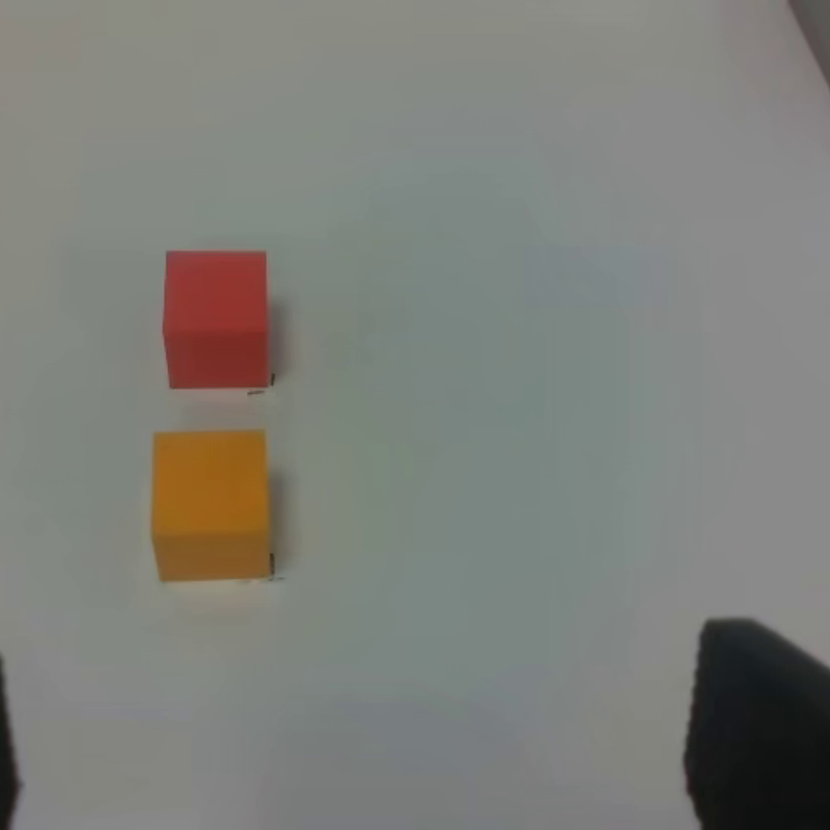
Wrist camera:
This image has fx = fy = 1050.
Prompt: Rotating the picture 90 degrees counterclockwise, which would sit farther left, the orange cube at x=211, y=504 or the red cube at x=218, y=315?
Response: The red cube

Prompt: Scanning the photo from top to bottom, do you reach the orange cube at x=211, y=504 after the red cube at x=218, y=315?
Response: Yes

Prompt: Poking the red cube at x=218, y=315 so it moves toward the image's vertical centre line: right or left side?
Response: Left

